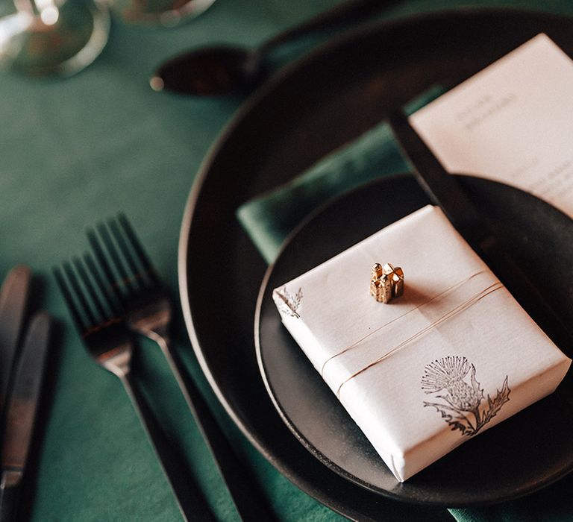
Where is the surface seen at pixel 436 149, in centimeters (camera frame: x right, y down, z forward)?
(12, -9, 48)

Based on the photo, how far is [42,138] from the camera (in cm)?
63

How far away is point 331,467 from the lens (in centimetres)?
34

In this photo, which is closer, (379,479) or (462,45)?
(379,479)

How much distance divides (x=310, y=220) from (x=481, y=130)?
16 centimetres

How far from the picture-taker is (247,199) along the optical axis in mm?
519

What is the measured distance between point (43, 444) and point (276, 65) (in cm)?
42

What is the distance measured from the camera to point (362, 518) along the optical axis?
0.35m

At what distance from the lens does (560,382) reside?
351 mm

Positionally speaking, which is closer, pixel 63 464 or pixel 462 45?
pixel 63 464

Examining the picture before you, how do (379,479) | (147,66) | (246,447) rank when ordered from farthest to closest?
(147,66), (246,447), (379,479)

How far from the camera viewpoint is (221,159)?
530 millimetres

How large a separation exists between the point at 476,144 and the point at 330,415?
247mm

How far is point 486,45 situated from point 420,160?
16 centimetres

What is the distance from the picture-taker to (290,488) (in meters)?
0.41

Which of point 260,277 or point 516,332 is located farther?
point 260,277

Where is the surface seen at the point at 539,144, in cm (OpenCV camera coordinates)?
(19, -9, 47)

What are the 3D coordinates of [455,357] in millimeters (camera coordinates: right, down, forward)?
(94, 54, 341)

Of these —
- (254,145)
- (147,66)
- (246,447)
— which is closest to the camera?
(246,447)

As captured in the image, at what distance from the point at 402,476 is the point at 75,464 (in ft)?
0.82

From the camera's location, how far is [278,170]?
53 cm

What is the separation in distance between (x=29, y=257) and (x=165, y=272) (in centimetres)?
14

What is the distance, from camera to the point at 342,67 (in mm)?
568
